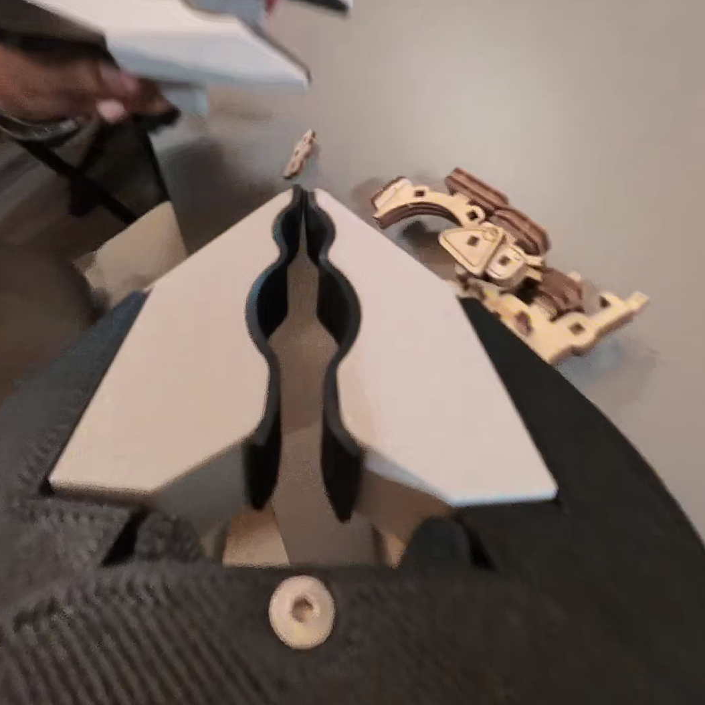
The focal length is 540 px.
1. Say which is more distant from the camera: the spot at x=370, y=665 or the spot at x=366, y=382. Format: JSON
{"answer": "spot at x=366, y=382"}
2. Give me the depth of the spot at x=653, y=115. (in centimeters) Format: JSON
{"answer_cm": 18.8}
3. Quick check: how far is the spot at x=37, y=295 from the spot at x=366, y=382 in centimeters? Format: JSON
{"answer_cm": 25.1}
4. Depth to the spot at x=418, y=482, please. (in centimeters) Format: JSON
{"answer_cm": 7.1}
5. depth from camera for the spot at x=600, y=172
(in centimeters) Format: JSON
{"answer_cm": 18.9}
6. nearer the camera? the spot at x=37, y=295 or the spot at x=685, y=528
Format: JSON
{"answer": "spot at x=685, y=528"}
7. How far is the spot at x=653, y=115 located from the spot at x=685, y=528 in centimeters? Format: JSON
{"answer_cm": 17.2}
